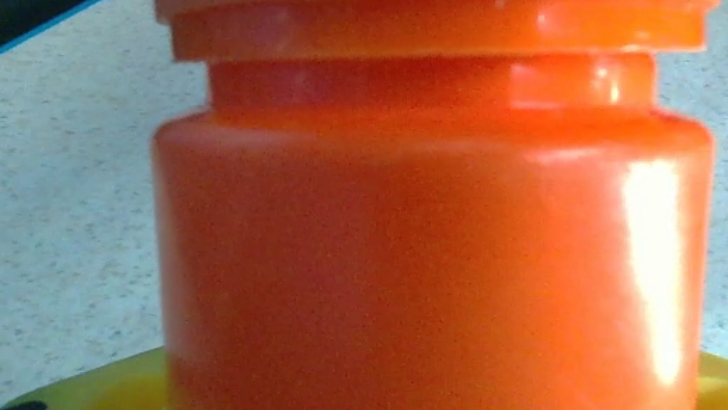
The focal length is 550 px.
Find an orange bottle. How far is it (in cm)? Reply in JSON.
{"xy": [431, 198], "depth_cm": 4.3}
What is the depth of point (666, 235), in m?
0.047
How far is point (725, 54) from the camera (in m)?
0.487
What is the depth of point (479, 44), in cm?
4.5
